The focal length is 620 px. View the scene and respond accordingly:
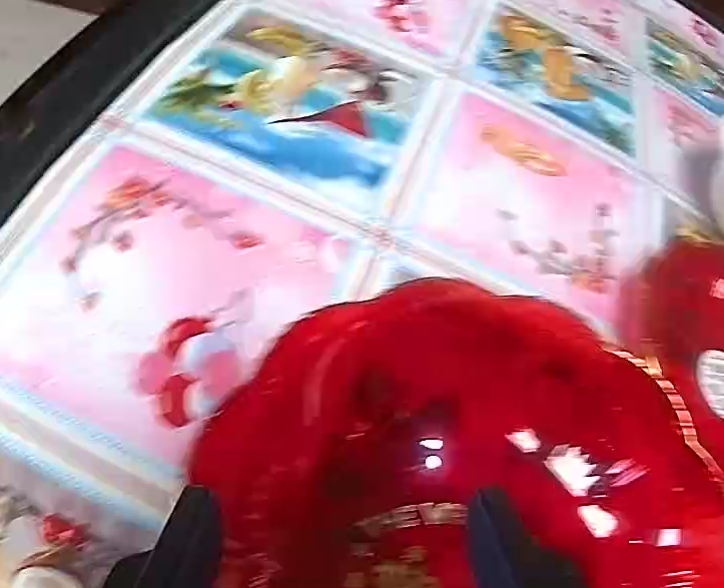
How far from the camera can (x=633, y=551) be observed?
20.4 centimetres

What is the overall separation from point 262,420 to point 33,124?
0.659ft

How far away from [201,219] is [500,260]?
5.61 inches

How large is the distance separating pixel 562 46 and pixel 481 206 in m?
0.22

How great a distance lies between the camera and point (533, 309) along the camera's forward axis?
0.727ft

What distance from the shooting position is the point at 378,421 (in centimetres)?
21.5

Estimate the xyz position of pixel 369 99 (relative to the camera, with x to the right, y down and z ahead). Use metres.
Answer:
(0.004, -0.110, 0.335)

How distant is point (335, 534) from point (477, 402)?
7.1 cm

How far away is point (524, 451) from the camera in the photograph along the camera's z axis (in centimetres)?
22.4

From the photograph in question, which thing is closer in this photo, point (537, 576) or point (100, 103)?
point (537, 576)

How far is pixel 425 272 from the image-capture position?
279 mm

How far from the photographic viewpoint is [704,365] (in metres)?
0.30

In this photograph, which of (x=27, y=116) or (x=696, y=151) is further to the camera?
(x=696, y=151)

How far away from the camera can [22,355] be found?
204 mm

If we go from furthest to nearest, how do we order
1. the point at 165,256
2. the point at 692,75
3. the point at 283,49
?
the point at 692,75 → the point at 283,49 → the point at 165,256

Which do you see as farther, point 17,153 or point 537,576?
point 17,153

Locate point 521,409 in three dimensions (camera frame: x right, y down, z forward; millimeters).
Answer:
(60, 43, 224)

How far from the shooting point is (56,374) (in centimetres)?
20.5

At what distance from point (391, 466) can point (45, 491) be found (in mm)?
123

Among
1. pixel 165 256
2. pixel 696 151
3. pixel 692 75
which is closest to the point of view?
pixel 165 256

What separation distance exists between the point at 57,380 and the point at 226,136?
0.15 m

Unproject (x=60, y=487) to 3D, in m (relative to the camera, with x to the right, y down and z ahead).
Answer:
(-0.102, 0.064, 0.183)

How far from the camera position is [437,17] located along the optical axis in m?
0.41
